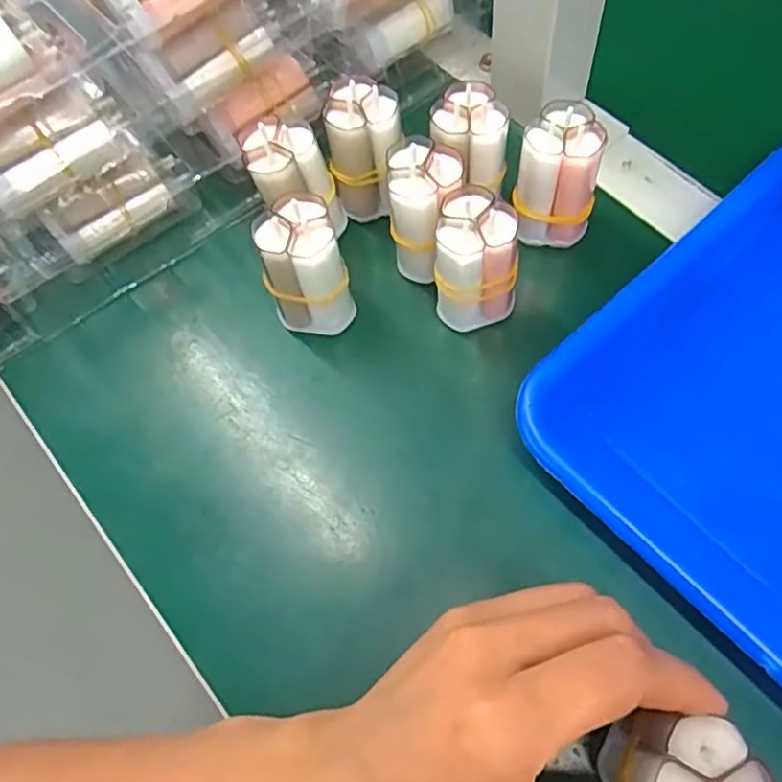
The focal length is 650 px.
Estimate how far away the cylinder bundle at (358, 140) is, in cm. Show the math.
Edge pixels: (354, 77), (372, 221)
Physical span ≈ 7.2 cm
Apparent span = √((372 − 354)² + (221 − 77)²) = 145 px
Depth = focal length × physical span ÷ apparent span = 650 × 7.2 ÷ 145 = 32.3 cm
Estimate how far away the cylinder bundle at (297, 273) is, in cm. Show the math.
Edge pixels: (283, 196), (328, 336)
Physical span ≈ 6.6 cm
Apparent span = √((328 − 283)² + (336 − 196)²) = 147 px
Depth = focal length × physical span ÷ apparent span = 650 × 6.6 ÷ 147 = 29.2 cm
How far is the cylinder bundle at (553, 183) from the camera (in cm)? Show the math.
Edge pixels: (572, 99), (544, 247)
Physical span ≈ 7.1 cm
Apparent span = √((572 − 544)² + (247 − 99)²) = 151 px
Depth = focal length × physical span ÷ apparent span = 650 × 7.1 ÷ 151 = 30.6 cm
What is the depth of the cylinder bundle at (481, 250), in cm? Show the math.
Edge pixels: (468, 184), (468, 332)
Physical span ≈ 6.6 cm
Apparent span = 332 − 184 = 148 px
Depth = focal length × physical span ÷ apparent span = 650 × 6.6 ÷ 148 = 29.0 cm
